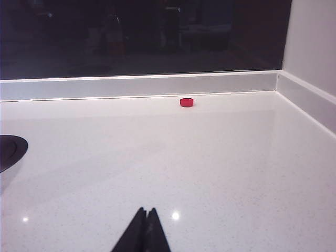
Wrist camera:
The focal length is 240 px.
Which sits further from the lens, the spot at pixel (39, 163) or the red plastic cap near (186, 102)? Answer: The red plastic cap near (186, 102), I'd say.
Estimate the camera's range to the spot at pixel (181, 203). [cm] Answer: Roughly 27.2 centimeters.
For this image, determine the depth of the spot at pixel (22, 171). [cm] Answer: The camera is 34.0 centimeters from the spot at pixel (22, 171).
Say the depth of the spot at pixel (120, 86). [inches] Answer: Close to 25.0 inches.
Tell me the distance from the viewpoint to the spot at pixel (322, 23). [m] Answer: It's roughly 0.460 meters from the lens.
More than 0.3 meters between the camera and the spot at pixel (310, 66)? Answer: yes
